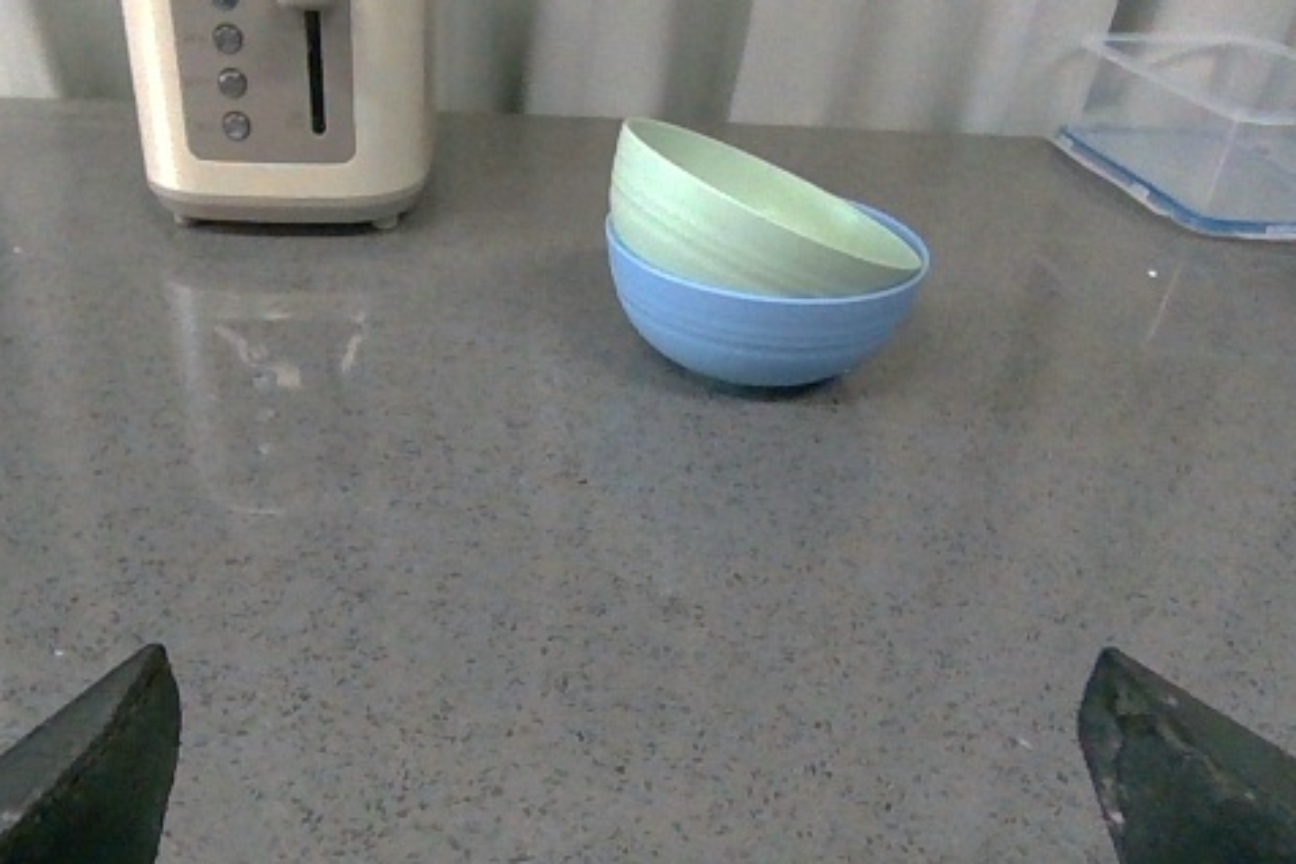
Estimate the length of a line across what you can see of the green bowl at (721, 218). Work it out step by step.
Actual span ≈ 12.0 cm
Edge pixels: (612, 179), (906, 277)
Span in the image = √((906 - 612)² + (277 - 179)²) = 310 px
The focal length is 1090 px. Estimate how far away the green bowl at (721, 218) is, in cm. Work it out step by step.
Distance from the camera = focal length · actual span / span in the image = 1090 · 12.0 / 310 = 42.2 cm
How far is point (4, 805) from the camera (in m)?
0.075
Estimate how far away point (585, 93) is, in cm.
79.5
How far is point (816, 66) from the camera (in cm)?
78.4
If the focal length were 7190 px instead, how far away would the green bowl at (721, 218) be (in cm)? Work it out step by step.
Distance from the camera = focal length · actual span / span in the image = 7190 · 12.0 / 310 = 278.3 cm
